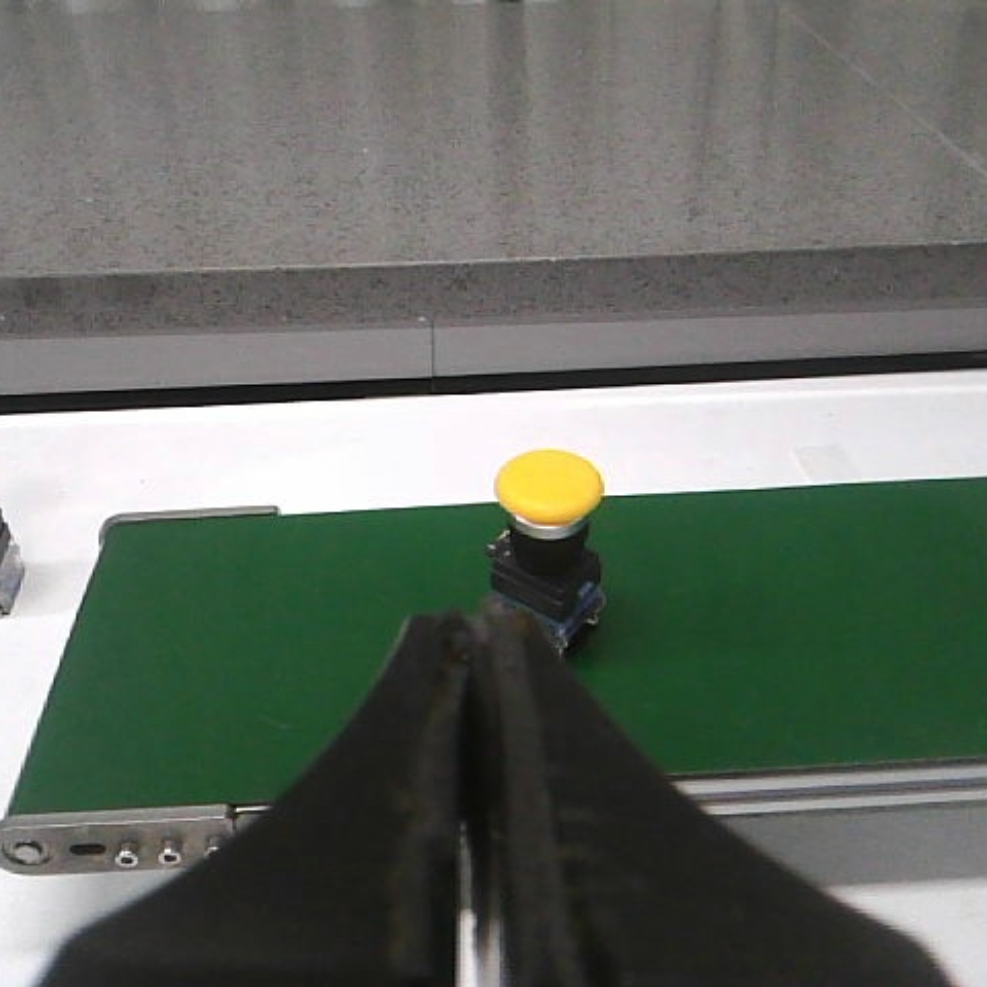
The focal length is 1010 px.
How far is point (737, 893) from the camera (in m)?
0.07
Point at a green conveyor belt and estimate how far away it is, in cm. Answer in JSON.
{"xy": [940, 617], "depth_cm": 39.8}
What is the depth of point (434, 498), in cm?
57.3
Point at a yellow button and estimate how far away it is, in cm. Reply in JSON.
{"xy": [545, 484], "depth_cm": 35.1}
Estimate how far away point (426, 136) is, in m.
0.77
